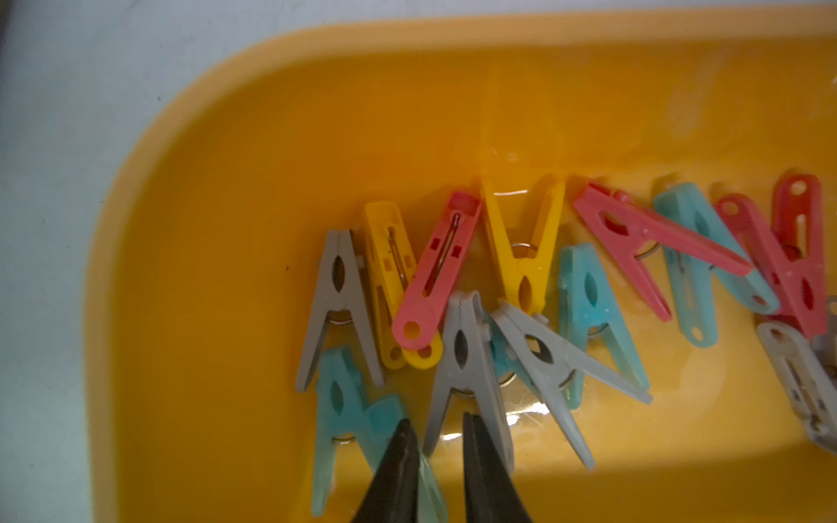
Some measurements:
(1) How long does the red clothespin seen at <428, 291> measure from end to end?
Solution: 5.5 cm
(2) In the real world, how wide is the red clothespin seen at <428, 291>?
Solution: 1.3 cm
